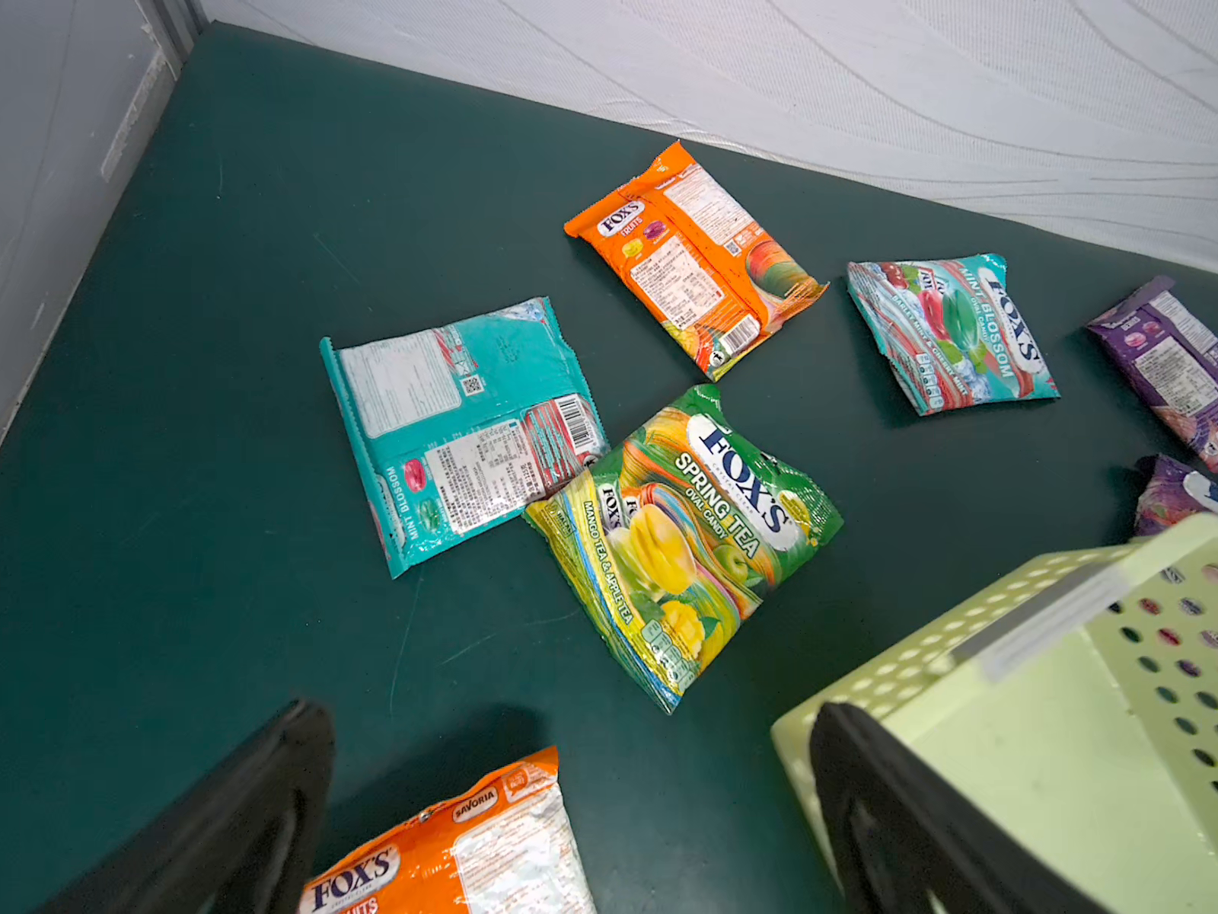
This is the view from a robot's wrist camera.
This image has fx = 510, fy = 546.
Give me the range from the camera to the Spring Tea packet at pixel [690, 522]. A rough figure will do. -> 0.31 m.
how wide would u say the teal packet at pixel [467, 407] is
A rough figure will do. -> I'd put it at 0.15 m.
To pick up the Spring Tea packet at pixel [690, 522], how wide is it across? A rough figure will do. -> Around 0.15 m, I'd say.
